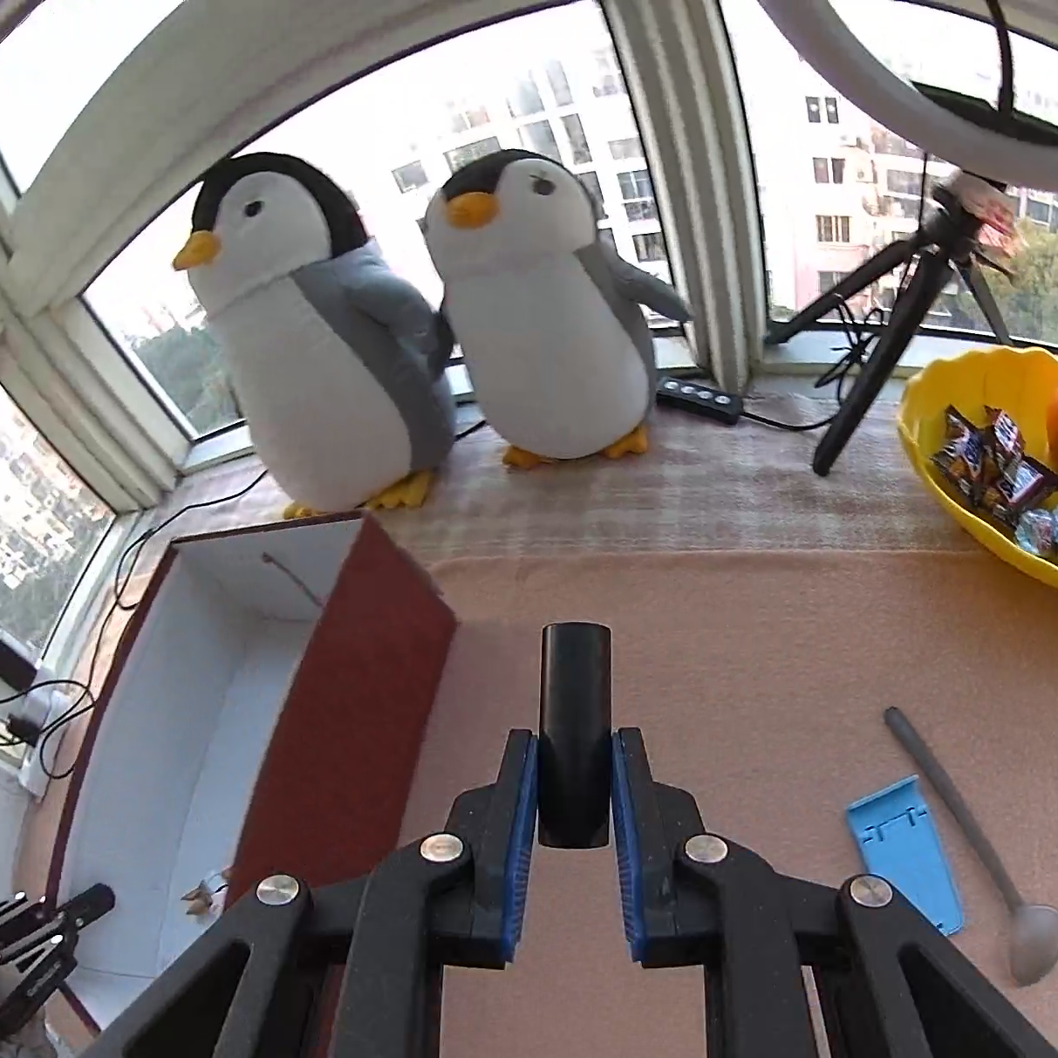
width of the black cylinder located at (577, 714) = 16 millimeters
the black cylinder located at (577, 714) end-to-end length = 51 millimeters
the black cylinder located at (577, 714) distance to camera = 116 millimeters
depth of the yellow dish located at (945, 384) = 269 millimeters
